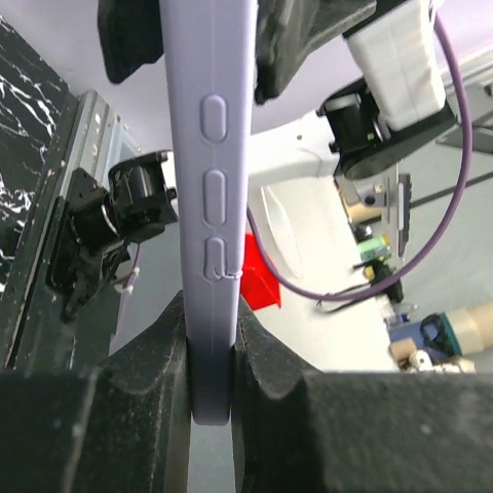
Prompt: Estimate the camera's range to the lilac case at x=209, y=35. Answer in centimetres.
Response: ~5 cm

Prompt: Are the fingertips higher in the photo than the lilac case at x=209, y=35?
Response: no

